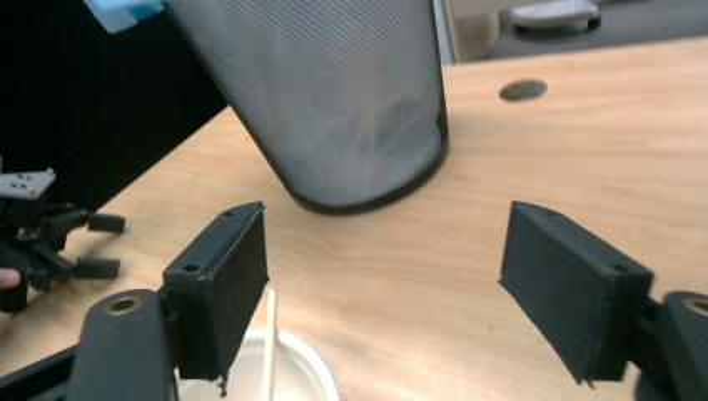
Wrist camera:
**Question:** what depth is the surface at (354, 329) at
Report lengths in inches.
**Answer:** 10.0 inches or so.

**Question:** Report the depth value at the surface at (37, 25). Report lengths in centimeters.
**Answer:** Depth: 113.6 centimeters.

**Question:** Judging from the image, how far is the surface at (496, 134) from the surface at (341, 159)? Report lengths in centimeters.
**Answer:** Close to 16.8 centimeters.

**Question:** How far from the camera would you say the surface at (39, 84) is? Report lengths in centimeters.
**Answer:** I'd say 116.5 centimeters.

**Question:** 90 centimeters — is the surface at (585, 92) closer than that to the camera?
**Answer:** yep

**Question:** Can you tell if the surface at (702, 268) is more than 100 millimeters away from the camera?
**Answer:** yep

